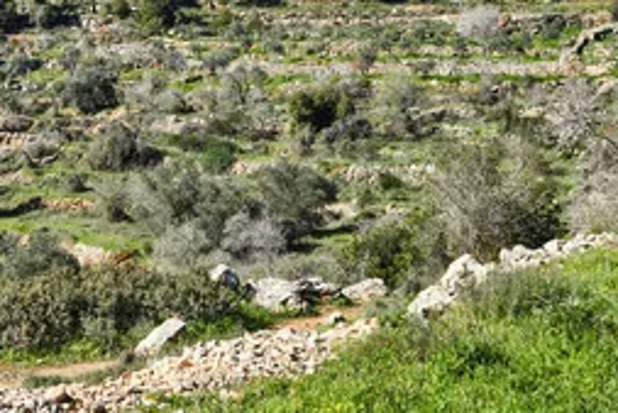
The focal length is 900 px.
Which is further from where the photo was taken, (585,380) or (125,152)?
(125,152)

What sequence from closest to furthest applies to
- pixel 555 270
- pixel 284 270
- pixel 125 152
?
pixel 555 270 < pixel 284 270 < pixel 125 152

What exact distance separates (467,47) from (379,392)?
3911 cm

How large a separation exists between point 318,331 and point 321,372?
92.7 inches

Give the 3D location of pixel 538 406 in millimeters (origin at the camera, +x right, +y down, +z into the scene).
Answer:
(1623, 1400, 6437)

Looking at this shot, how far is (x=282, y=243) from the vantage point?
2171 centimetres

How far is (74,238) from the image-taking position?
1004 inches

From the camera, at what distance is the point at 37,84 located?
148 ft

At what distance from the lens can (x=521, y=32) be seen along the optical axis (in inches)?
1819

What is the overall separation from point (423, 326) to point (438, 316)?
0.77m

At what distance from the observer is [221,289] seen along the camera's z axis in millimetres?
12477

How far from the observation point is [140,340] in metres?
11.7

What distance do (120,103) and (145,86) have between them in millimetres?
1475

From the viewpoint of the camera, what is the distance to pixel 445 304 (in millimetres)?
9952

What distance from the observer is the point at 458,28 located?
4950 centimetres

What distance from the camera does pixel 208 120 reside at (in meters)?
35.9

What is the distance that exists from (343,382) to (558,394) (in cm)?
186

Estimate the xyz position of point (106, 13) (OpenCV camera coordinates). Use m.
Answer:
(-12.92, -12.35, 57.16)

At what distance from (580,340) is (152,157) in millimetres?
26965

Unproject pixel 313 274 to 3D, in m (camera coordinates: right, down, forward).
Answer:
(0.11, 1.27, 17.28)

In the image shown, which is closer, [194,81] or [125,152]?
[125,152]

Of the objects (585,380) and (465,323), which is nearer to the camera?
(585,380)

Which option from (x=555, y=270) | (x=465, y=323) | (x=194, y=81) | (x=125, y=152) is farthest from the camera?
(x=194, y=81)
